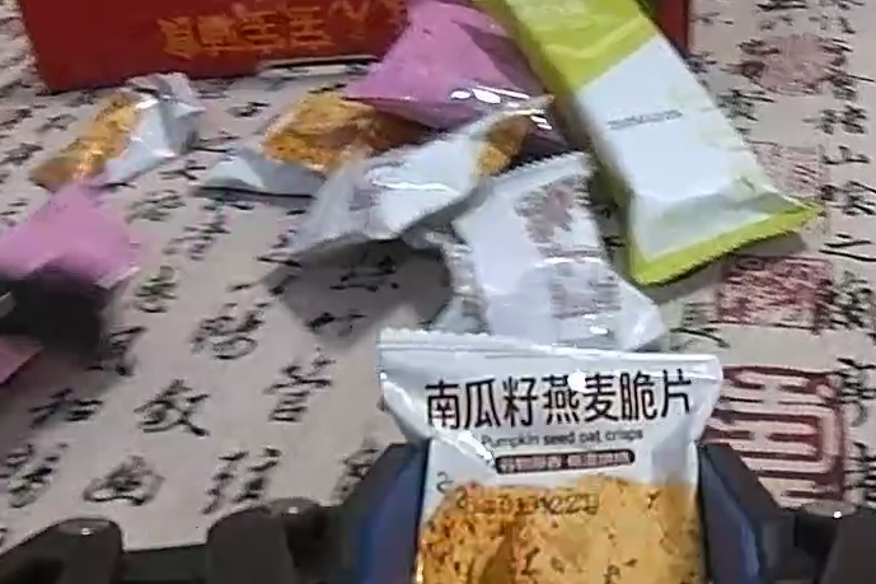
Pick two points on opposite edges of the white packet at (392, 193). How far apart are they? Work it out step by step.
Real size ≈ 6.6 cm
Endpoints: (297, 227), (519, 149)
Size in the image = sqrt((519 - 297)^2 + (227 - 149)^2) = 235 px
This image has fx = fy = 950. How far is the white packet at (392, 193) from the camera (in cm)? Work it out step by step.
Depth = focal length * real size / size in the image = 950 * 6.6 / 235 = 26.7 cm
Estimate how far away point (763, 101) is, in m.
0.334
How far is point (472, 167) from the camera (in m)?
0.255
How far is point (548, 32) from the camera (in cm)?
30.0
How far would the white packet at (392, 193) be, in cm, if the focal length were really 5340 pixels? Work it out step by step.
Depth = focal length * real size / size in the image = 5340 * 6.6 / 235 = 150.0 cm
